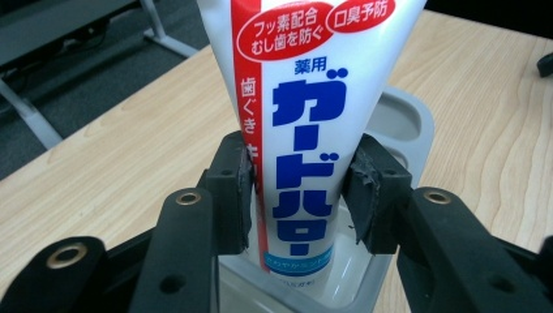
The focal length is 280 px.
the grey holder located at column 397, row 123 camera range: 14 centimeters
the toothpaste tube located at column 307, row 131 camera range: 8 centimeters
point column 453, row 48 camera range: 36 centimeters
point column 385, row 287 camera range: 19 centimeters
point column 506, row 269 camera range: 5 centimeters
